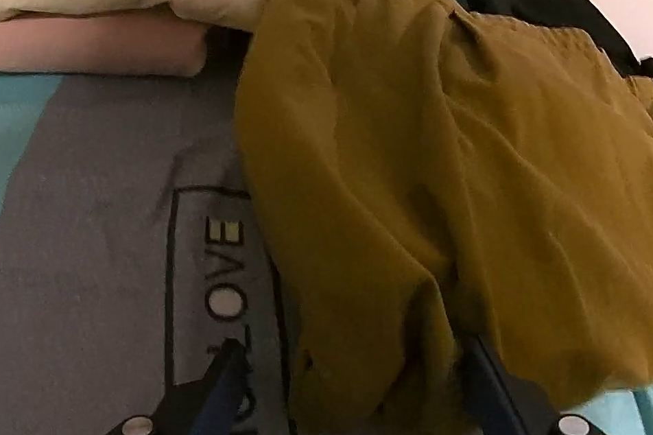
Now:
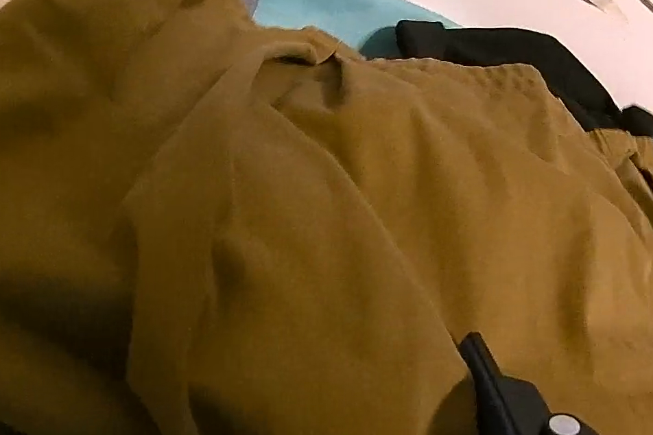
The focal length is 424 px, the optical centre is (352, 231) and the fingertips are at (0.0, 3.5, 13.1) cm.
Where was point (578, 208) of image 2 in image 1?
[641, 147]
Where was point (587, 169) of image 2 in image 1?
[632, 111]
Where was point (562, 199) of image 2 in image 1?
[630, 138]
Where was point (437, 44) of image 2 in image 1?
[505, 2]
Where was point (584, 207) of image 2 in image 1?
[644, 146]
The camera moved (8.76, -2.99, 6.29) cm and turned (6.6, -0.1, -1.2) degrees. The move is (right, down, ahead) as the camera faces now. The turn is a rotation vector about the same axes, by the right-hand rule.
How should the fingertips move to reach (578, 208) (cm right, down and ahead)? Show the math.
Match in image 1: (641, 147)
Lens distortion: too large to triangulate
Depth by eye ~ 17.5 cm
Right of the camera ~ 10.4 cm
Down from the camera ~ -1.1 cm
Offset = (right, down, depth) - fingertips = (10.4, -1.1, 17.5) - (0.0, 3.5, 13.1) = (10.4, -4.6, 4.4) cm
Is that point where the fingertips would close? no
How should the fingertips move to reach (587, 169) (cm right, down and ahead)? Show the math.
Match in image 1: (632, 111)
Lens distortion: too large to triangulate
Depth by eye ~ 23.3 cm
Right of the camera ~ 14.6 cm
Down from the camera ~ -3.9 cm
Offset = (right, down, depth) - fingertips = (14.6, -3.9, 23.3) - (0.0, 3.5, 13.1) = (14.6, -7.4, 10.2) cm
Is that point where the fingertips would close? no
